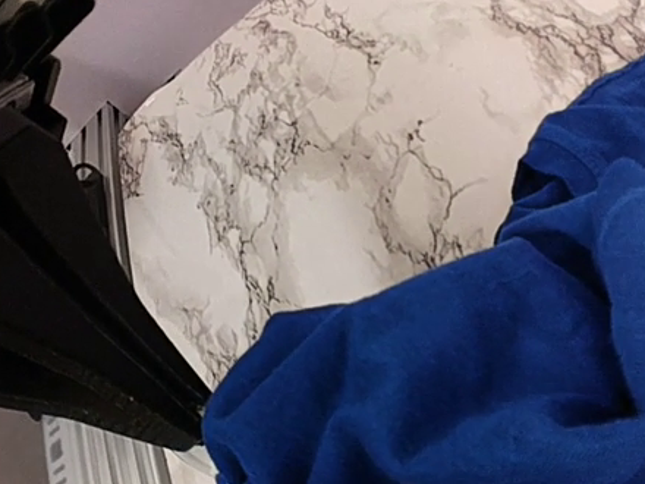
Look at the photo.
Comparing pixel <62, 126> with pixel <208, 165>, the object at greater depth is pixel <208, 165>.
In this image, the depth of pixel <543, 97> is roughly 23.3 centimeters.
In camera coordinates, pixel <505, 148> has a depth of 23.3 centimeters.
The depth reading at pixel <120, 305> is 10.4 centimeters.
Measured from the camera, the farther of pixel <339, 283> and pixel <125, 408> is pixel <339, 283>.
